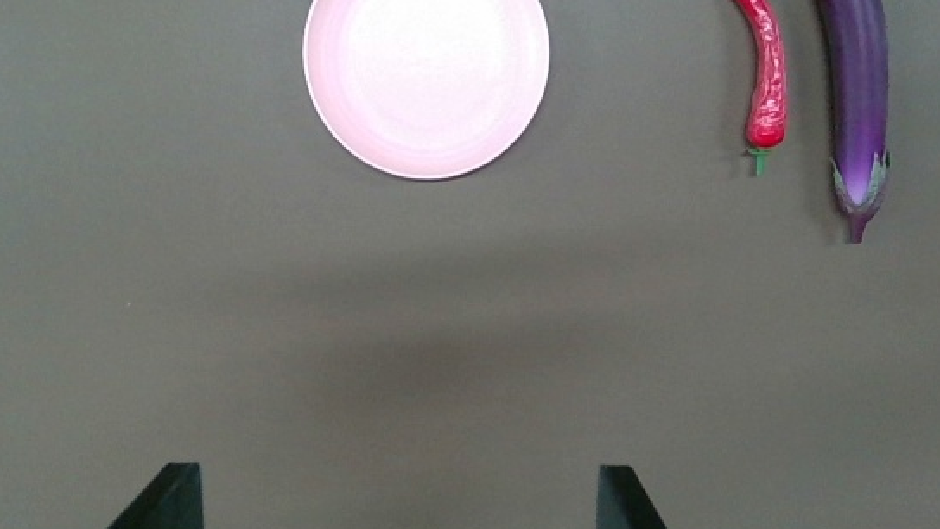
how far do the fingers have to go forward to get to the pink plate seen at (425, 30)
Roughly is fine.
397 millimetres along the approach axis.

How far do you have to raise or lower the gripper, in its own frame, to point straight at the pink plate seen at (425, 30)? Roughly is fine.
Move 188 millimetres up.

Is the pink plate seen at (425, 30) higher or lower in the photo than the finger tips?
In the photo, the pink plate seen at (425, 30) appears higher than the finger tips.

